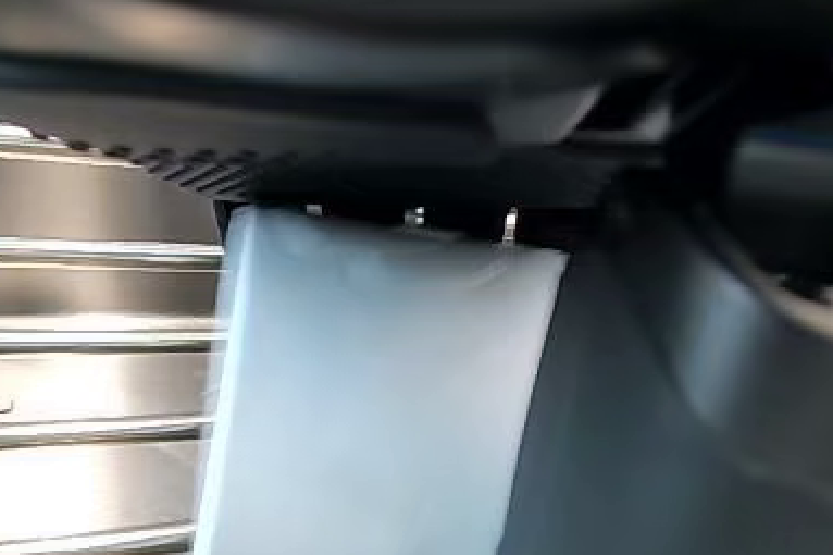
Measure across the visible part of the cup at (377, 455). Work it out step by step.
True span: about 3.6 cm
Edges: (207, 429), (513, 476)
Span in pixels = sqrt((513 - 207)^2 + (476 - 429)^2) = 310 px
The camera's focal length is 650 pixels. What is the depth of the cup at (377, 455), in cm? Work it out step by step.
Distance = focal length * true span / span in pixels = 650 * 3.6 / 310 = 7.5 cm
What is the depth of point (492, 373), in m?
0.071
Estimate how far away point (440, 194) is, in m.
0.071
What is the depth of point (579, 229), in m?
0.068
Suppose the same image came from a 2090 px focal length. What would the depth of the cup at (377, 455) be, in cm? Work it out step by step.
Distance = focal length * true span / span in pixels = 2090 * 3.6 / 310 = 24.3 cm
